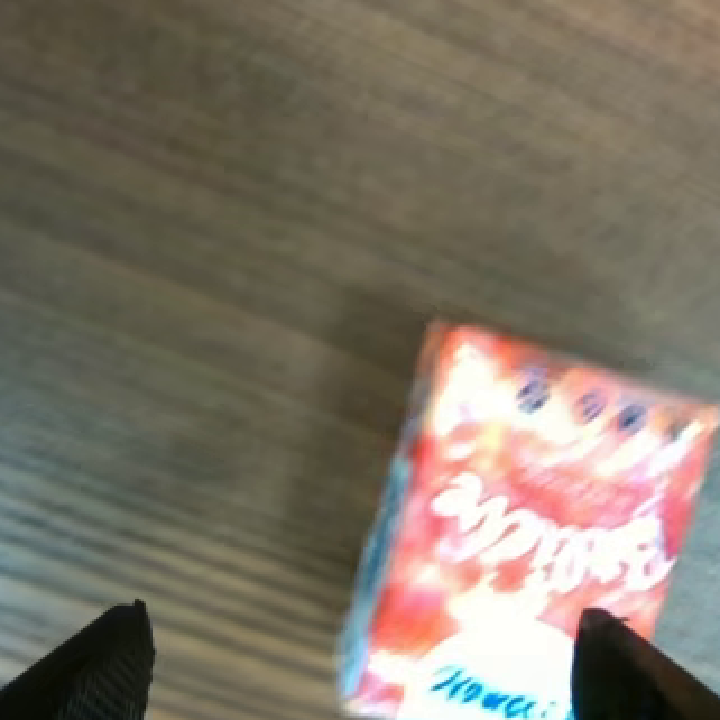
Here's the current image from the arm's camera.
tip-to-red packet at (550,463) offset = Right: 0.033 meters; up: 0.005 meters; forward: 0.036 meters.
